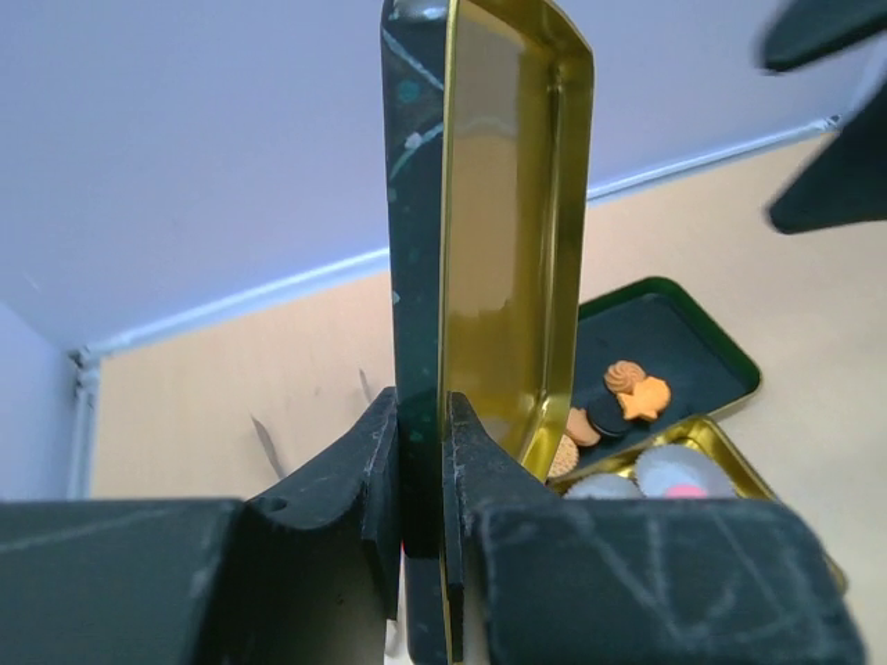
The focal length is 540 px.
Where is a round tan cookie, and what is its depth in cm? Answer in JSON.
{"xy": [571, 450], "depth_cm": 51.8}
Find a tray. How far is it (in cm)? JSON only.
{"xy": [647, 322], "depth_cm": 62.5}
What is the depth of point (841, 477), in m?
0.498
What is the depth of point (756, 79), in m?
0.723
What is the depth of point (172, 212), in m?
0.596
